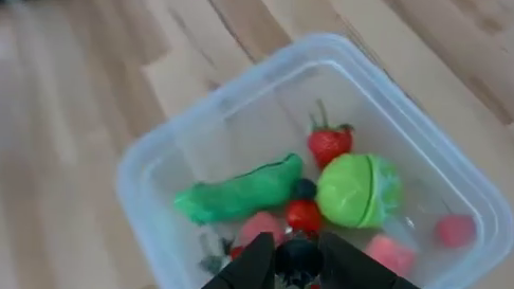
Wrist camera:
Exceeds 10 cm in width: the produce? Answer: nope
